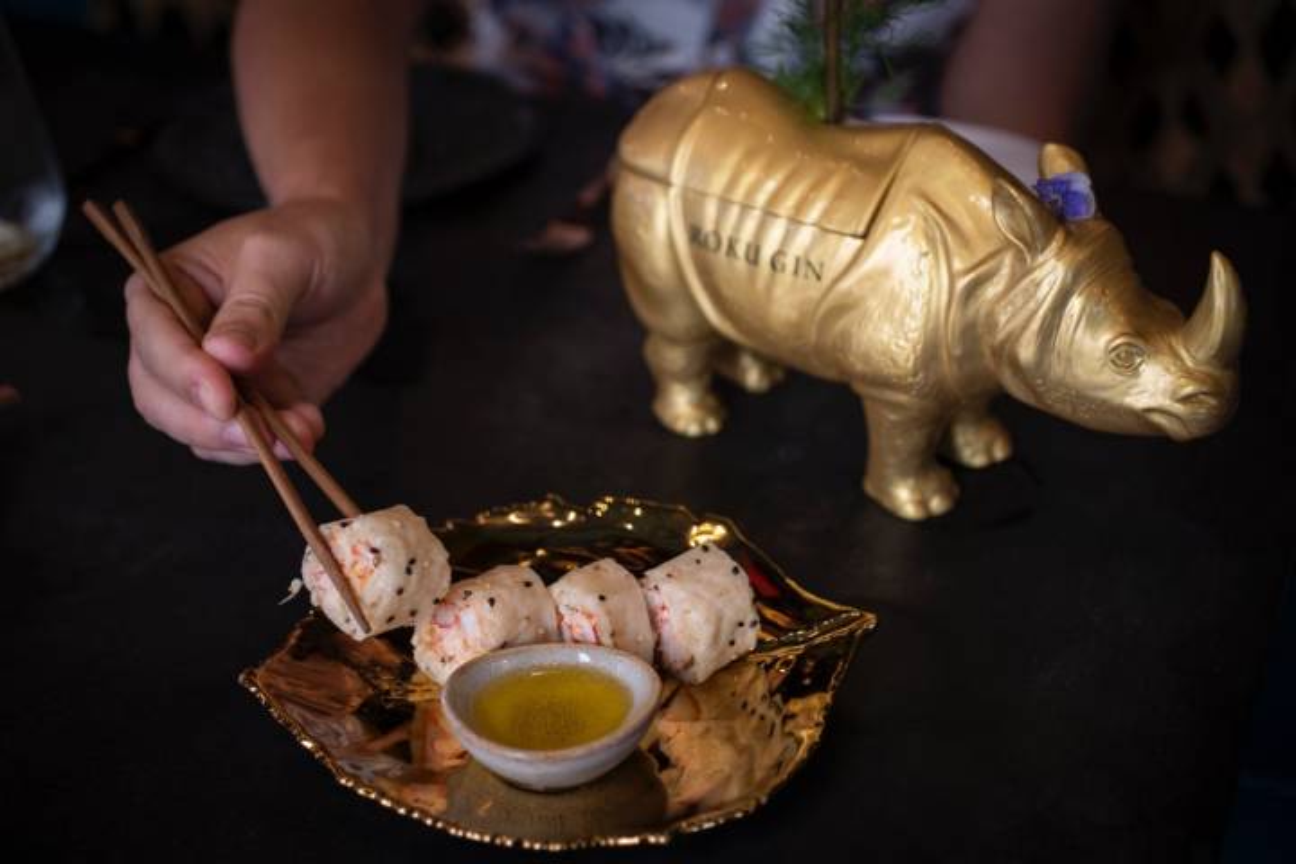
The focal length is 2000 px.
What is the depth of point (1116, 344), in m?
0.764
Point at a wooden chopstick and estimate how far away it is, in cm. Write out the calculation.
Position in the image: (249, 400)
Edge pixels: (90, 202), (368, 630)
Span in pixels = √((368 − 90)² + (630 − 202)²) = 510 px
Physical span ≈ 20.1 cm
Distance from the camera = focal length × physical span / span in pixels = 2000 × 20.1 / 510 = 78.8 cm
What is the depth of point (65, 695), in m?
0.760
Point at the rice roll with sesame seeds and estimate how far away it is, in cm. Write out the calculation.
Position in the image: (380, 569)
Edge pixels: (308, 589), (445, 549)
Span in pixels = √((445 − 308)² + (589 − 549)²) = 143 px
Physical span ≈ 5.2 cm
Distance from the camera = focal length × physical span / span in pixels = 2000 × 5.2 / 143 = 72.7 cm
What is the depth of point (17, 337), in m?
0.998
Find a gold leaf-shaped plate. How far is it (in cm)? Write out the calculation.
Position in the image: (677, 749)
Edge pixels: (278, 717), (845, 668)
Span in pixels = √((845 − 278)² + (717 − 668)²) = 569 px
Physical span ≈ 20.5 cm
Distance from the camera = focal length × physical span / span in pixels = 2000 × 20.5 / 569 = 72.1 cm
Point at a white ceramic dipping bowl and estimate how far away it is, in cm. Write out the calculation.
Position in the image: (569, 756)
Edge pixels: (447, 719), (656, 710)
Span in pixels = √((656 − 447)² + (719 − 710)²) = 209 px
Physical span ≈ 7.2 cm
Distance from the camera = focal length × physical span / span in pixels = 2000 × 7.2 / 209 = 68.9 cm
